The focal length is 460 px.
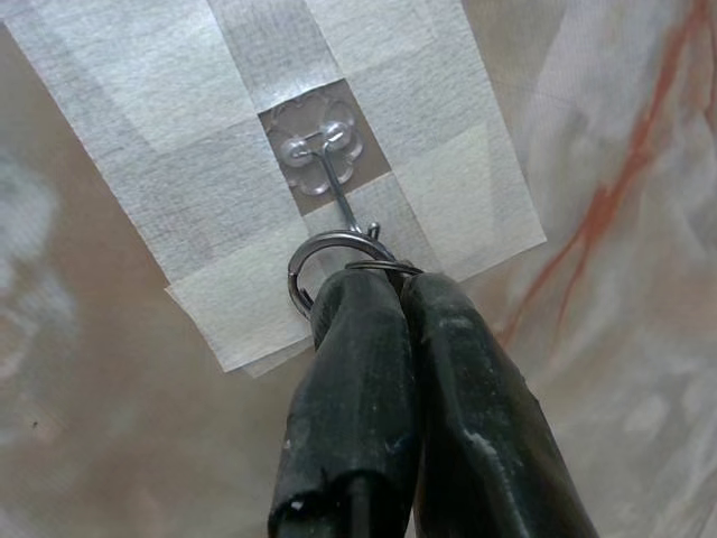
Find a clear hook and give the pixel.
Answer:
(326, 151)

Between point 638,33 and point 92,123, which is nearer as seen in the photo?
point 92,123

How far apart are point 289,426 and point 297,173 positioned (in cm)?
6.0

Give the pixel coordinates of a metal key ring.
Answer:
(326, 262)

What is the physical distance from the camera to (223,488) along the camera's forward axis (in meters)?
0.124

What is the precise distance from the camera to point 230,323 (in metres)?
0.109

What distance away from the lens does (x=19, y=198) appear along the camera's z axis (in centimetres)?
8.8

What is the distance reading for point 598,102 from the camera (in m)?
0.125

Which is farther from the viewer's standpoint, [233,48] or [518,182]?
[518,182]

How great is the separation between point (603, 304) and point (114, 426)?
15.4cm

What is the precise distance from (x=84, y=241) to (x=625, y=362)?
185 mm

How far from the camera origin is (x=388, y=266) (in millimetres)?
116

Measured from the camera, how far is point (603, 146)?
0.131 m

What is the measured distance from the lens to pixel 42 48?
0.082m

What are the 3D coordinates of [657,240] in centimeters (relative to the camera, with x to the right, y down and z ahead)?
(10.5, -0.9, 15.5)

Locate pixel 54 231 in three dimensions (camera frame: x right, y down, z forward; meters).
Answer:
(-0.062, -0.007, 0.092)

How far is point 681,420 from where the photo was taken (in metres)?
0.204

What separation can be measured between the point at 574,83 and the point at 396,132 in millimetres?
54

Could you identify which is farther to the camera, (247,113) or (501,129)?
(501,129)
